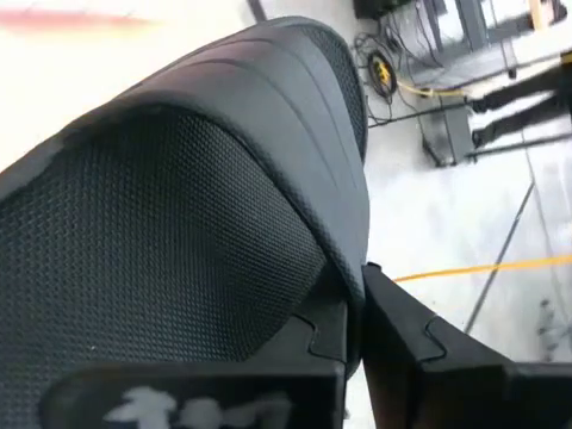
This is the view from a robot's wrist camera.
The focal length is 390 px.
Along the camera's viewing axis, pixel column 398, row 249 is 224.1 cm out.
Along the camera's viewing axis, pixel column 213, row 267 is 13.1 cm out.
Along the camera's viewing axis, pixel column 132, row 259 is 11.4 cm out.
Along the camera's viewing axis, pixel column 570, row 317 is 445.4 cm out.
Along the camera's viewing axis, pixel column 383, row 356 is 7.4 cm out.
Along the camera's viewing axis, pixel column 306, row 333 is 6.7 cm out.
